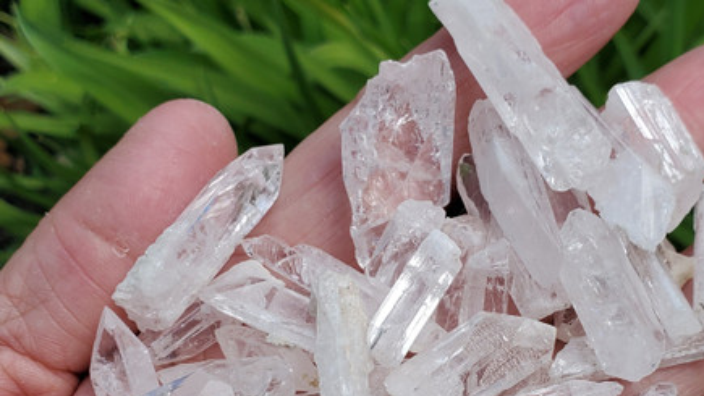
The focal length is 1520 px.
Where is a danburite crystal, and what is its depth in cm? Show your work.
Position in the image: (398, 144)
Edges: (360, 264), (436, 50)
Span in pixels = √((436 − 360)² + (264 − 50)²) = 227 px
True span ≈ 3.7 cm
Depth = focal length × true span / span in pixels = 1520 × 3.7 / 227 = 24.8 cm
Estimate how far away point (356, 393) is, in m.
0.228
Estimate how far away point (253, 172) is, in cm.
24.9
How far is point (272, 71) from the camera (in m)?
0.272
